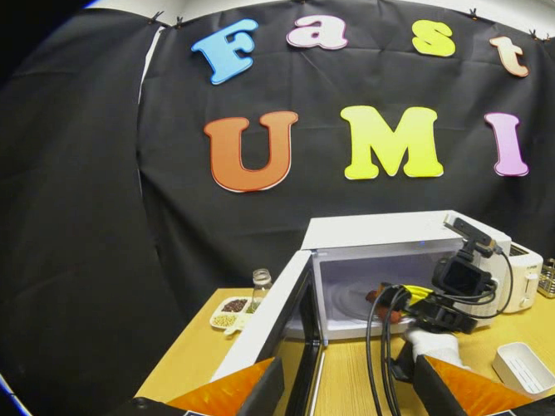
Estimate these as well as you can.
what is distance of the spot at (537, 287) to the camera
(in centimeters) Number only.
44.2
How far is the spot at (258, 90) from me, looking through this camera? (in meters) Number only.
0.860
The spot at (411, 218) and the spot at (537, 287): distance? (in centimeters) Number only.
47.1
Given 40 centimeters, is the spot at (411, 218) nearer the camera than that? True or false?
False.
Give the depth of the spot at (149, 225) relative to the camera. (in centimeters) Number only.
87.5
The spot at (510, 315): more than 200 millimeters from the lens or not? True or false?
True.
